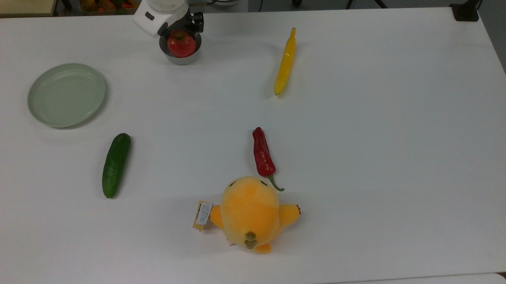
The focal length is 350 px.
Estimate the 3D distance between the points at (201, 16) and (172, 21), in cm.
12.0
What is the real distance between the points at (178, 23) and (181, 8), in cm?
6.5
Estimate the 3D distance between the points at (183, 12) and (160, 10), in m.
0.06
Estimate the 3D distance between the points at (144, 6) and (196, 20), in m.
0.15
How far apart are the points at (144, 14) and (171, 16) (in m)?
0.06
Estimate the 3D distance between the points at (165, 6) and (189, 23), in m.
0.15
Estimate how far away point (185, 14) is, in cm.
81.6
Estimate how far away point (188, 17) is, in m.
0.84
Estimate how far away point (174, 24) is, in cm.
81.7
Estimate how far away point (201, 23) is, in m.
0.88
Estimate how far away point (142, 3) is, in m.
0.75
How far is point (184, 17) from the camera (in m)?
0.81
